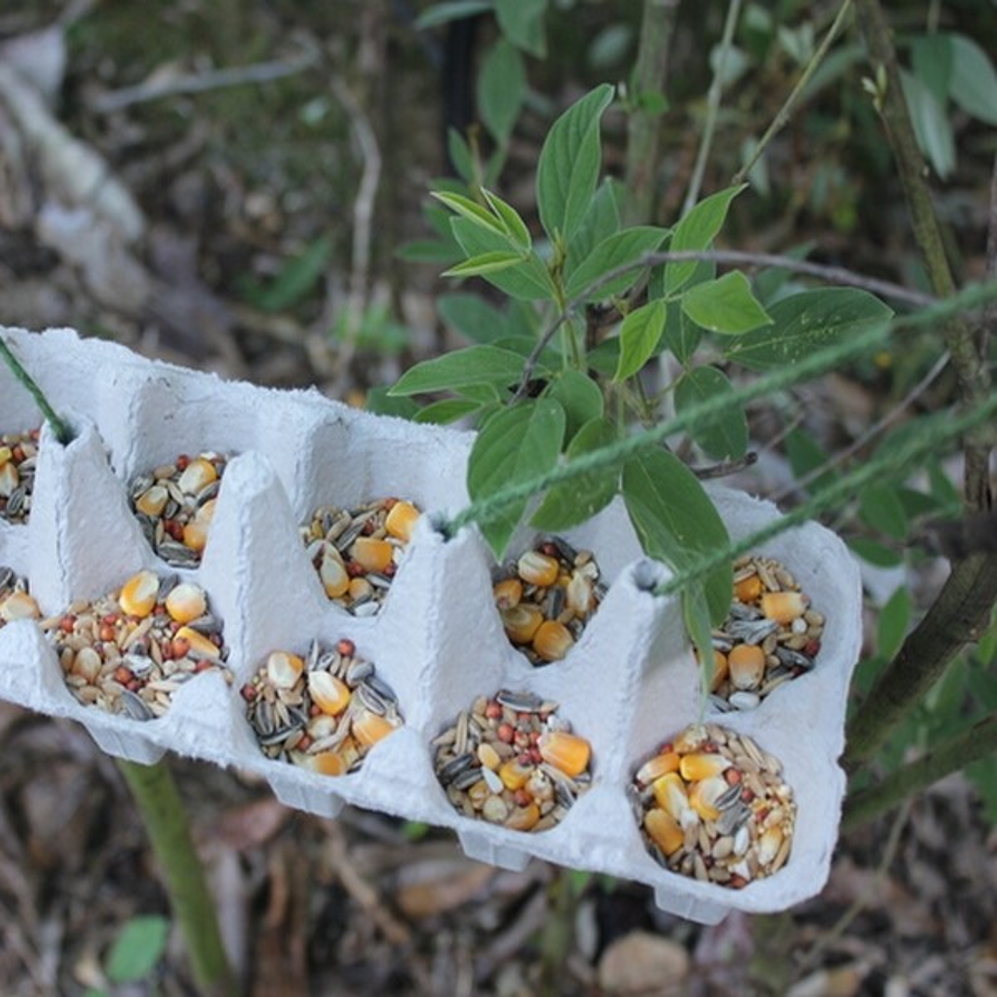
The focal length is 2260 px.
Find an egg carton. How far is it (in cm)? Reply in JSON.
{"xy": [258, 580], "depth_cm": 57.2}
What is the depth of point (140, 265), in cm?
110.6
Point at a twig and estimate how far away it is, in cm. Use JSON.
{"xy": [206, 82], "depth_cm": 115.7}
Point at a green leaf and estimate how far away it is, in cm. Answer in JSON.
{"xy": [677, 520], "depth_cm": 53.3}
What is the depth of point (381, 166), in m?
1.10
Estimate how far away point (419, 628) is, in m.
0.56
